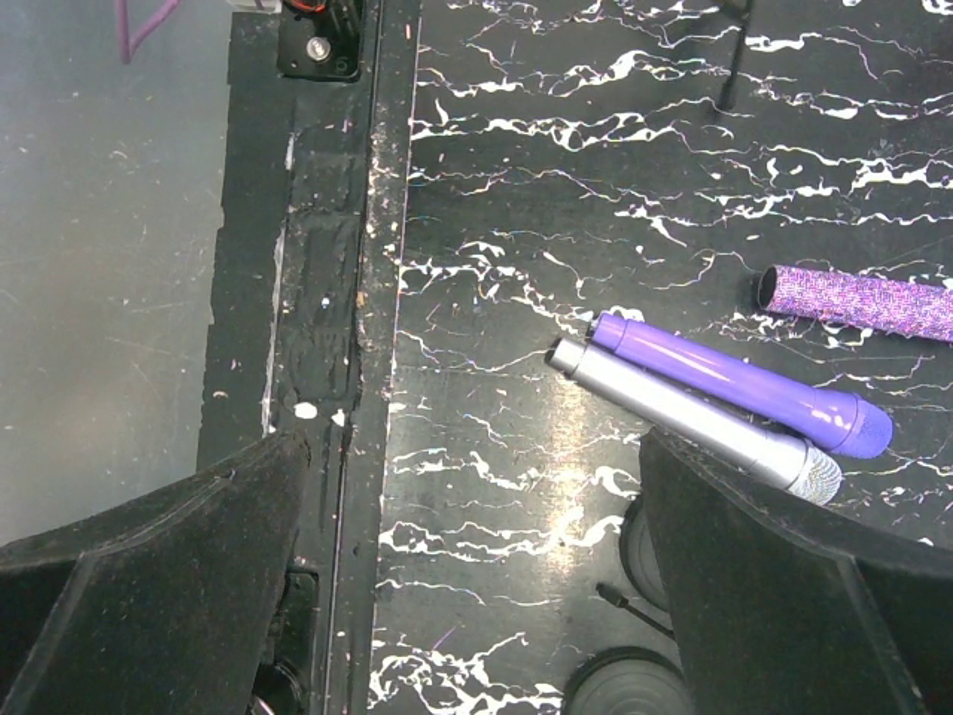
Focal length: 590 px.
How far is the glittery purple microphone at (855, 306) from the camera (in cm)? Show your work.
Actual size ≈ 3.7 cm
Endpoints: (853, 325), (860, 278)
Size in the image = √((860 - 853)² + (325 - 278)²) = 48 px
Distance = focal length · actual size / size in the image = 590 · 3.7 / 48 = 45.5 cm
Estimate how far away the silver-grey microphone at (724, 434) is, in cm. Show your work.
Actual size ≈ 23.4 cm
Endpoints: (549, 357), (839, 486)
Size in the image = √((839 - 549)² + (486 - 357)²) = 317 px
Distance = focal length · actual size / size in the image = 590 · 23.4 / 317 = 43.6 cm
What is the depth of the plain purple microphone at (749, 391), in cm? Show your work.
Actual size ≈ 23.2 cm
Endpoints: (592, 338), (889, 439)
Size in the image = √((889 - 592)² + (439 - 338)²) = 314 px
Distance = focal length · actual size / size in the image = 590 · 23.2 / 314 = 43.6 cm
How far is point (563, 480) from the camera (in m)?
0.473
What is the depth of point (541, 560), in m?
0.469
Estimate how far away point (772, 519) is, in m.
0.087
